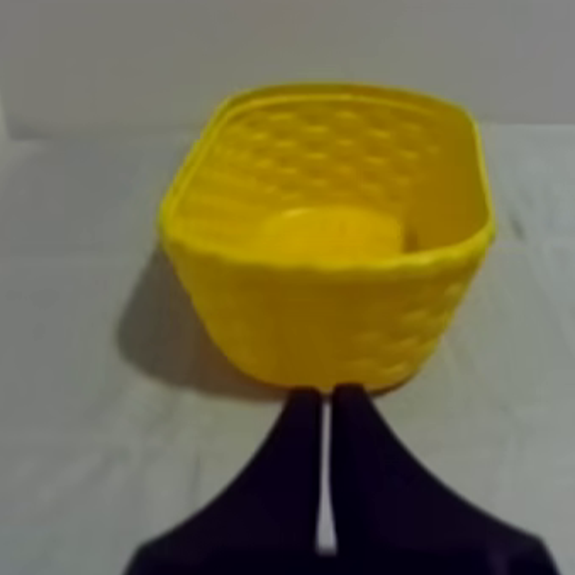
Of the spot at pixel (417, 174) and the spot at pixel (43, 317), the spot at pixel (43, 317) is lower.
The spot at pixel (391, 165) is 4.8 cm above the tabletop.
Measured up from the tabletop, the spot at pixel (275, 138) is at 7.3 cm.
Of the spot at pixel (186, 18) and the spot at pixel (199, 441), the spot at pixel (199, 441) is lower.
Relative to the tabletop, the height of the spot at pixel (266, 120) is 9.0 cm.
